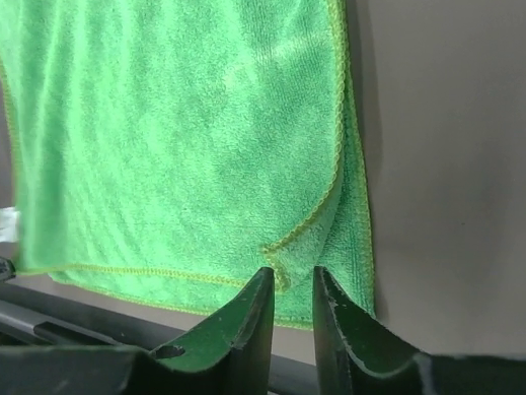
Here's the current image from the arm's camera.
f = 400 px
Query: For alignment with the small white label, is a rightward move of the end effector required?
Result: Nope.
Query: If I'm looking through this camera, how far away is the green towel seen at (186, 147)? Use meters. Roughly is fine. Reply in plain English.
Result: From the viewpoint of this photo, the green towel is 0.21 metres away.
Query: gripper axis vs the green towel: inside 0.04 metres?
Result: Nope.
Query: Approach-axis distance from fingertips to the small white label, please. Use meters. Roughly is fine. Reply in plain English.
Result: The approach depth from the fingertips to the small white label is about 0.16 metres.
